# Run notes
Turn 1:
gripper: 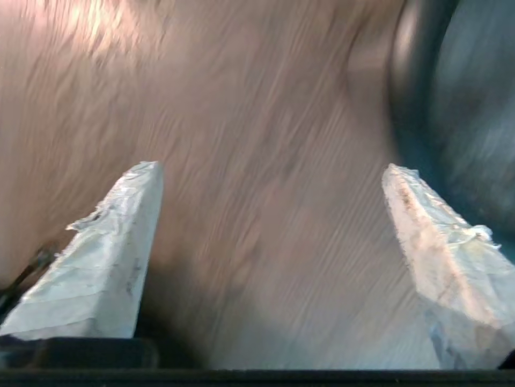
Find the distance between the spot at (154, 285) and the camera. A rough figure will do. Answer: 64 centimeters
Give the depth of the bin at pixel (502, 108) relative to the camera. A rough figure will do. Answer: 46 centimeters
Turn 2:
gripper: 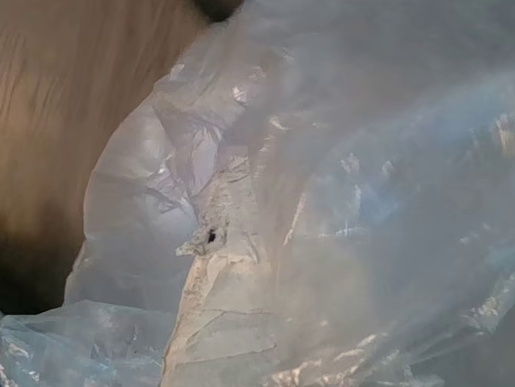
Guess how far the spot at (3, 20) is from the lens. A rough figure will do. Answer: 65 centimeters
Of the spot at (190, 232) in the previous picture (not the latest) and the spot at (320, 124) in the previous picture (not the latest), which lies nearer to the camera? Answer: the spot at (320, 124) in the previous picture (not the latest)
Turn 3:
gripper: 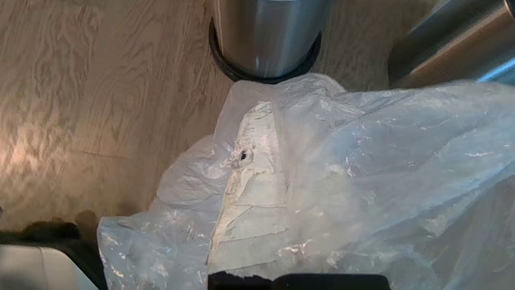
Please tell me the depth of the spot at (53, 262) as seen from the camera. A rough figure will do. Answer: 39 centimeters
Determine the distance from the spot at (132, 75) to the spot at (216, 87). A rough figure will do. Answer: 18 centimeters
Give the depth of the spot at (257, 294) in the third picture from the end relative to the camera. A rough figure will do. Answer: 61 centimeters
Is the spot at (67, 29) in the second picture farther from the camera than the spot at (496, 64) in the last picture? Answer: yep
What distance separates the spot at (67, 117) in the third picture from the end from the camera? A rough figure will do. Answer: 59 centimeters
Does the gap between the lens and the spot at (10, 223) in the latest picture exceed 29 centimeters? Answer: yep
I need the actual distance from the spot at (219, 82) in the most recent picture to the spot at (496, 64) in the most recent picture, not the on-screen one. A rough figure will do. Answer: 48 centimeters
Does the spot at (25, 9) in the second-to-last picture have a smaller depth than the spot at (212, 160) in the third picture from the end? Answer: nope
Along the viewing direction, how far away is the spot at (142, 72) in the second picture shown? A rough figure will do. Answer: 66 centimeters
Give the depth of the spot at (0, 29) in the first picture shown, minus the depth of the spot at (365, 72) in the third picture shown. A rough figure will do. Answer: -15 centimeters
